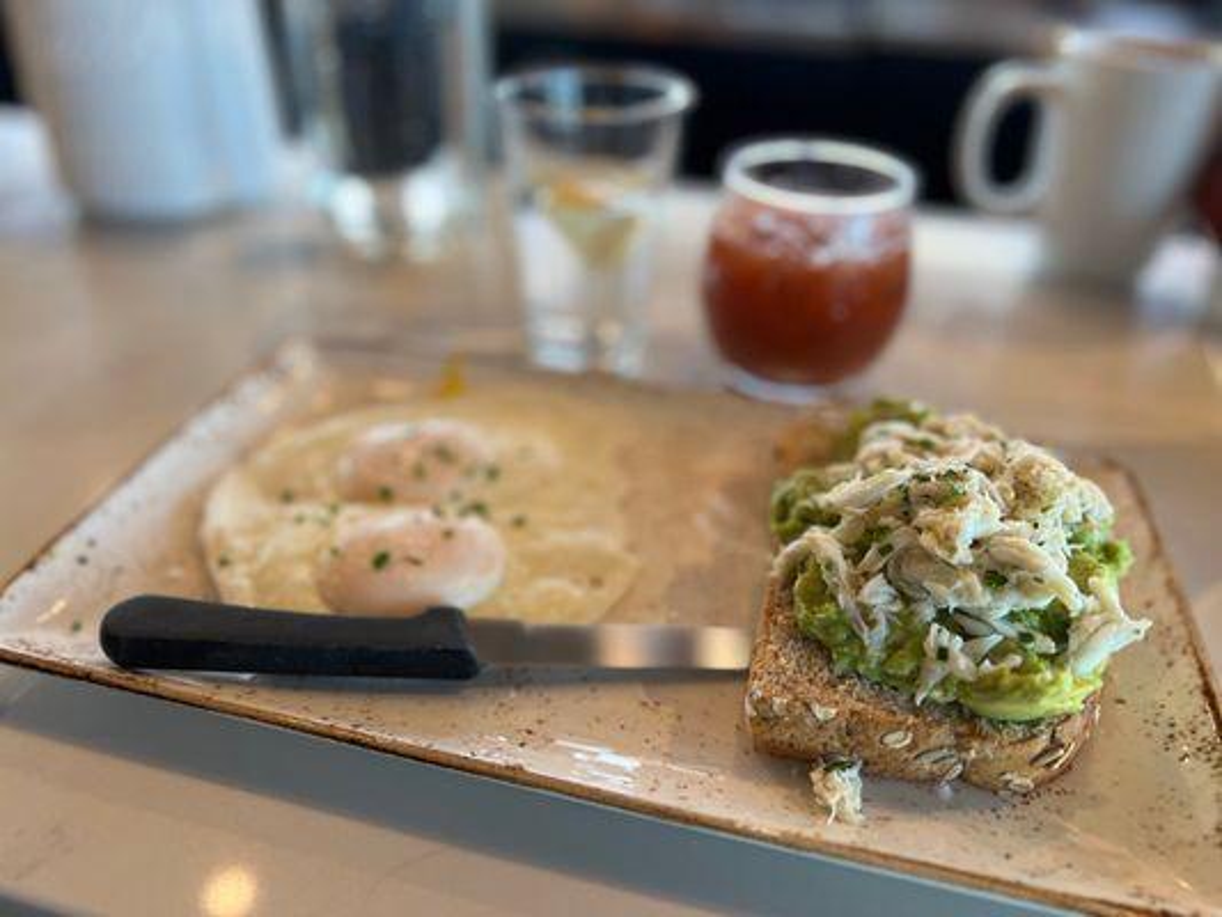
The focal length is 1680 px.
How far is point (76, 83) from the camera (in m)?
0.746
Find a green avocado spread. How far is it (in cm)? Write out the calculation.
Position in the image: (909, 626)
Opposite edges: (771, 521), (1101, 682)
Size in pixels = sqrt((1101 - 771)^2 + (682 - 521)^2) = 367 px
Real size ≈ 9.6 cm
Depth = focal length * real size / size in pixels = 1680 * 9.6 / 367 = 43.9 cm
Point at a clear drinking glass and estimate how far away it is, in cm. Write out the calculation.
Position in the image: (588, 202)
Opposite edges: (581, 367), (594, 67)
Size in pixels = sqrt((594 - 581)^2 + (367 - 67)^2) = 300 px
Real size ≈ 11.8 cm
Depth = focal length * real size / size in pixels = 1680 * 11.8 / 300 = 66.1 cm
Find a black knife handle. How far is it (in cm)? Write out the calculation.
Position in the image: (287, 643)
Opposite edges: (99, 633), (475, 656)
Size in pixels = sqrt((475 - 99)^2 + (656 - 633)^2) = 377 px
Real size ≈ 10.2 cm
Depth = focal length * real size / size in pixels = 1680 * 10.2 / 377 = 45.5 cm
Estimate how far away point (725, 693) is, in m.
0.467
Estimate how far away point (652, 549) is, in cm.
53.2
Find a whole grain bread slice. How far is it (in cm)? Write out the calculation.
Position in the image: (874, 709)
Opposite edges: (769, 594), (1021, 792)
Size in pixels = sqrt((1021 - 769)^2 + (792 - 594)^2) = 320 px
Real size ≈ 8.3 cm
Depth = focal length * real size / size in pixels = 1680 * 8.3 / 320 = 43.6 cm
